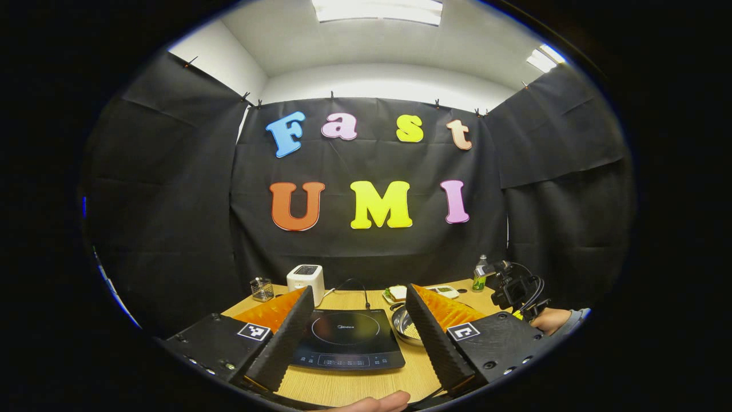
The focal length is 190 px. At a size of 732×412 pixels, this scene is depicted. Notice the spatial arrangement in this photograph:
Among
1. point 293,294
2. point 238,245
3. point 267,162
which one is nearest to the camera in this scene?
point 293,294

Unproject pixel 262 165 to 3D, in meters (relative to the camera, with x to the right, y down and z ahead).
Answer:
(-0.666, -0.326, 1.031)

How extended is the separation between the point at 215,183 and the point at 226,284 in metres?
0.677

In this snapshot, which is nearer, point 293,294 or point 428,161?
point 293,294

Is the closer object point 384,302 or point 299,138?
point 384,302

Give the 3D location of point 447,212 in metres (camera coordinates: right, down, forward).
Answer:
(0.502, 0.024, 1.019)

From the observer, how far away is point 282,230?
3.165 feet

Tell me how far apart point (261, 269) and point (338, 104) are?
142.4 centimetres

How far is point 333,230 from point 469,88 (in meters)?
2.383

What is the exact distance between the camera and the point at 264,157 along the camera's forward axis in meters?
1.046

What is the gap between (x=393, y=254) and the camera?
3.277 ft

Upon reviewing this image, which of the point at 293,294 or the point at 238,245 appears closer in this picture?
the point at 293,294

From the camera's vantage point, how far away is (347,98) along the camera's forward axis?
121.0cm

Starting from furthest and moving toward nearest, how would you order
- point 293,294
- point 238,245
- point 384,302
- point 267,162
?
1. point 267,162
2. point 238,245
3. point 384,302
4. point 293,294

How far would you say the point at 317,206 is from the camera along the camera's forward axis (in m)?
1.029

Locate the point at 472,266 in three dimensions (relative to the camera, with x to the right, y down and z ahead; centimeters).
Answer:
(68.7, 41.6, 95.6)

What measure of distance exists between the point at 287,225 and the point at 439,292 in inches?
35.34

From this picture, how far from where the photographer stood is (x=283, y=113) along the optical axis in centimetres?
114.7

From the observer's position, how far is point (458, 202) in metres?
1.024

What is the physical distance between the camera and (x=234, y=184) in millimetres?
958

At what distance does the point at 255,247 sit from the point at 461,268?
1.263 metres

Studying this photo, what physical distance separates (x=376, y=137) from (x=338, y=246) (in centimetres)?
83.6

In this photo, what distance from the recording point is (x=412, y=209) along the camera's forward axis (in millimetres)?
1049
